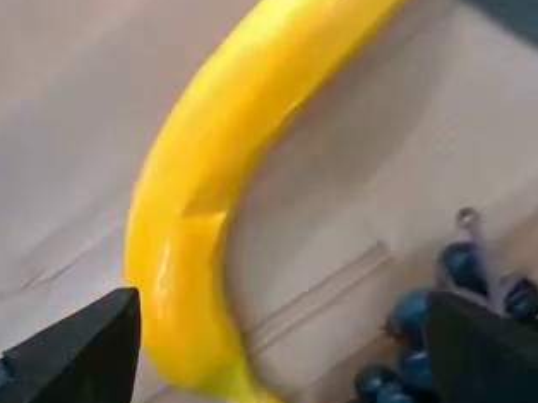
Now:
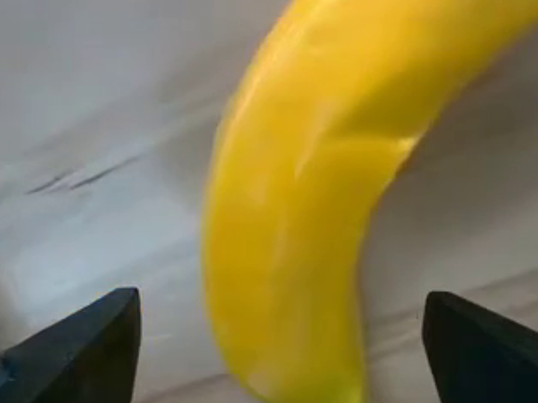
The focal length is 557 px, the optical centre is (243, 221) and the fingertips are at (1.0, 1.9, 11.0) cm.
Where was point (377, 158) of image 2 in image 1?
[206, 226]
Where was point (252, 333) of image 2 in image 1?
[169, 344]
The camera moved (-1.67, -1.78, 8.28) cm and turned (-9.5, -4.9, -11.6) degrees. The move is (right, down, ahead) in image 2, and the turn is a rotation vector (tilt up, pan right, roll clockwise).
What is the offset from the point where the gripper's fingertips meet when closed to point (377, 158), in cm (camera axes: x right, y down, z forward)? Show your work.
In image 1: (206, 226)
Lens distortion: small
Corrected for the turn = (206, 226) rotated by (9.5, 4.9, 11.6) degrees = (262, 131)
Shift in x = 262 - 377 = -115 px
Pixels from centre = 262 - 243 = 19 px
Depth = (focal length · move right - pixels from centre · move ahead) / shift = (557 · (-1.67) - 19 · 8.28) / (-115) = (-930.19 - 157.32) / (-115) = -1087.51 / (-115) = 9.5 cm
Right of the camera = (x - centre x) · depth / focal length = (377 - 243) · 9.5 / 557 = 2.3 cm
Down from the camera = (y - centre y) · depth / focal length = (158 - 221) · 9.5 / 557 = -1.1 cm
Offset = (right, down, depth) - fingertips = (2.3, -1.1, 9.5) - (1.0, 1.9, 11.0) = (1.3, -3.0, -1.5) cm
Between the fingers? no
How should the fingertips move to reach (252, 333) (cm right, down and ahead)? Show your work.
In image 1: (169, 344)
Lens distortion: small
Corrected for the turn = (169, 344) rotated by (9.5, 4.9, 11.6) degrees = (205, 238)
Shift in y = 238 - 333 = -95 px
Pixels from centre = 238 - 221 = 17 px
Depth = (focal length · move down - pixels from centre · move ahead) / shift = (557 · (-1.78) - 17 · 8.28) / (-95) = (-991.46 - 140.76) / (-95) = -1132.22 / (-95) = 11.9 cm
Right of the camera = (x - centre x) · depth / focal length = (252 - 243) · 11.9 / 557 = 0.2 cm
Down from the camera = (y - centre y) · depth / focal length = (333 - 221) · 11.9 / 557 = 2.4 cm
Offset = (right, down, depth) - fingertips = (0.2, 2.4, 11.9) - (1.0, 1.9, 11.0) = (-0.8, 0.5, 0.9) cm
Between the fingers? maybe
